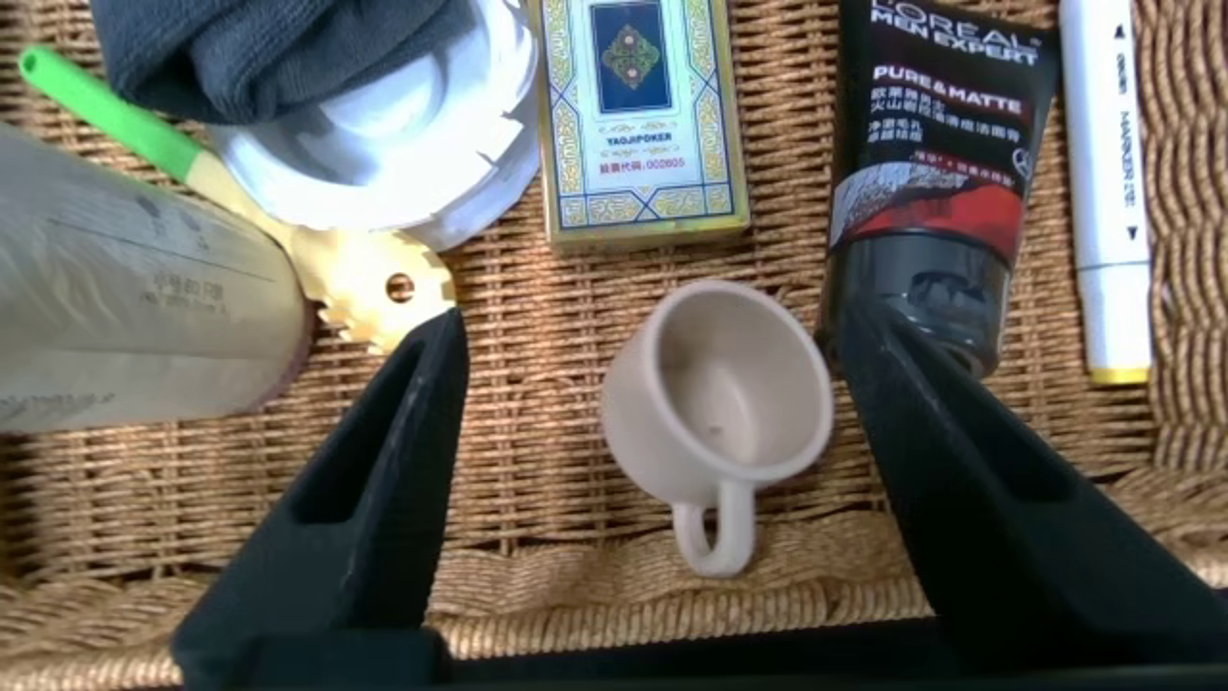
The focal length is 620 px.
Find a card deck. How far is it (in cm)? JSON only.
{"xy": [637, 116], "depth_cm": 18.9}
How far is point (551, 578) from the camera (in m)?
0.17
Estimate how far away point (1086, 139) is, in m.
0.20
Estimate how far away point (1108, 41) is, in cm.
19.3
